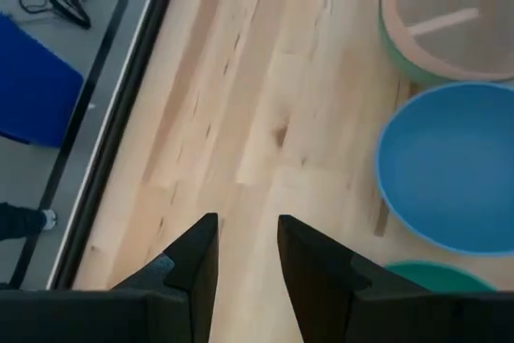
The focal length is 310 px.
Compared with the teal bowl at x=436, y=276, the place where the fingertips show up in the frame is higher.
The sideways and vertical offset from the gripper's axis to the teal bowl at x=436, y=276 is 17.1 centimeters to the right and 11.4 centimeters down.
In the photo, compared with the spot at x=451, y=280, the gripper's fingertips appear higher.
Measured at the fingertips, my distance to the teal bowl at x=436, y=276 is 23.7 centimeters.
